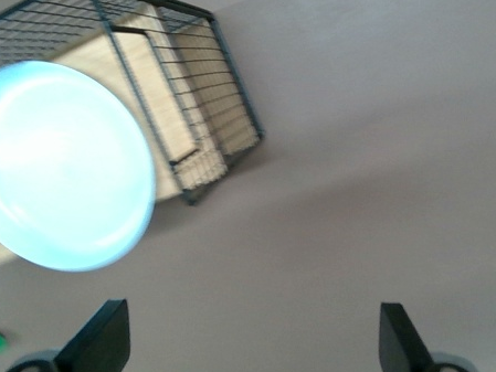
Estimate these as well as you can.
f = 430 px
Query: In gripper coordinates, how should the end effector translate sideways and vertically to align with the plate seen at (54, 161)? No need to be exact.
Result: left 18cm / up 3cm
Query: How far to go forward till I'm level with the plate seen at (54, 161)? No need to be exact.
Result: 20cm
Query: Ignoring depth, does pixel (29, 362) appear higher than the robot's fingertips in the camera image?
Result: no
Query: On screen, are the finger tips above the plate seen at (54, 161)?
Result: no
